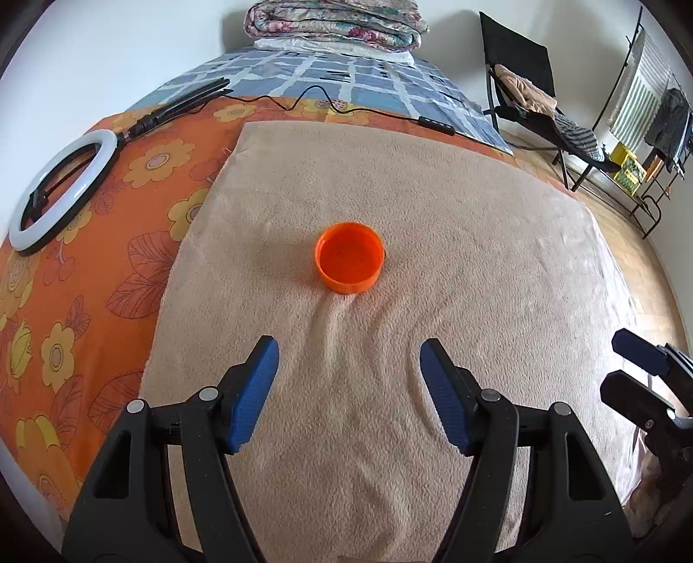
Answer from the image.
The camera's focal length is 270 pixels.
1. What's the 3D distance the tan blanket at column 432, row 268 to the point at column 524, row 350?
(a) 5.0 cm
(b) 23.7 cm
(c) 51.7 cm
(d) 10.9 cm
d
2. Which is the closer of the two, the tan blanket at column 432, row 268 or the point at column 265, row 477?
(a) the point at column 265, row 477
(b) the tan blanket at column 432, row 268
a
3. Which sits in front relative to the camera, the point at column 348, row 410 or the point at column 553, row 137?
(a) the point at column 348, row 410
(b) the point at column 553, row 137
a
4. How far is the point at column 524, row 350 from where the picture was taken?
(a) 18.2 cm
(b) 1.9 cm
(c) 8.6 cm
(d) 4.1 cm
a
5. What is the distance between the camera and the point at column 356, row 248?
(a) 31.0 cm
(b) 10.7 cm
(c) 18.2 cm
c
